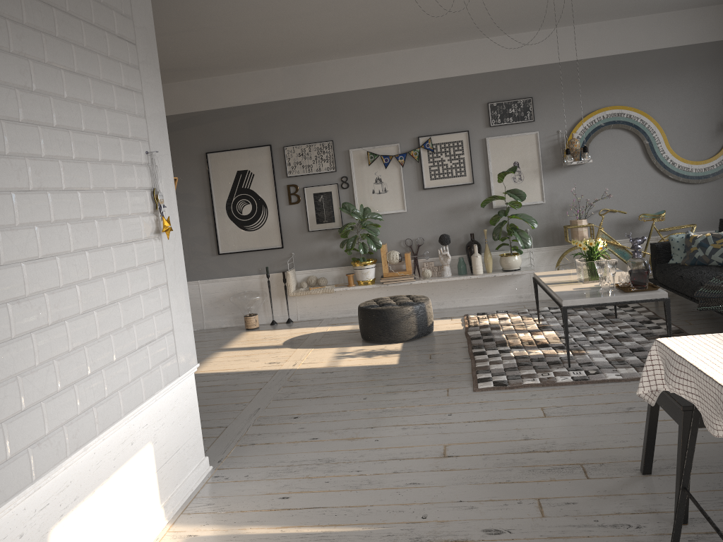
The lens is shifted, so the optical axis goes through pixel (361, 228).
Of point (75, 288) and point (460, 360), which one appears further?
point (460, 360)

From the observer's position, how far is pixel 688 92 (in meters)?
6.76

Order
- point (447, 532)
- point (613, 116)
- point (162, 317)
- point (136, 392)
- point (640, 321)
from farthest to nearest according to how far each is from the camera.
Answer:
point (613, 116), point (640, 321), point (162, 317), point (136, 392), point (447, 532)

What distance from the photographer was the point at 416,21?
5968mm

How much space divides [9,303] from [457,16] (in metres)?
4.98

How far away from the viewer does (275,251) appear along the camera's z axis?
747 centimetres

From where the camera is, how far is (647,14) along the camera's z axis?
673 cm

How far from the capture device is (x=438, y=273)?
7134 millimetres

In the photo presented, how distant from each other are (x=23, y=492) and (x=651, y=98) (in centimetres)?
680

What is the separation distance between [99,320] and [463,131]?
5258 millimetres

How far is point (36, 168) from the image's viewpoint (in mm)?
2224

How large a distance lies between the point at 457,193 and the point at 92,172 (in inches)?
200

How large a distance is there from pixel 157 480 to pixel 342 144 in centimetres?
494

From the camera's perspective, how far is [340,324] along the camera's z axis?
274 inches

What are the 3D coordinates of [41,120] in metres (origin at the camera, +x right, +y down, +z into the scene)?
(-1.17, -0.39, 2.28)

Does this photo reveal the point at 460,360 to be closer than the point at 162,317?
No

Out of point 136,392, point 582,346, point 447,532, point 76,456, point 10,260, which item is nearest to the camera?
point 10,260

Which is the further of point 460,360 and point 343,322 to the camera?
point 343,322

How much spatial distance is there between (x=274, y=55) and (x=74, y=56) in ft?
14.1

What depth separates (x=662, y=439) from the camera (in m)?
3.19

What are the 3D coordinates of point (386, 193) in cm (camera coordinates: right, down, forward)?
(29, -40, 723)

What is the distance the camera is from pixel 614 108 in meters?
6.83

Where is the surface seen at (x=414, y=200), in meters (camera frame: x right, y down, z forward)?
(0.61, -0.32, 7.22)
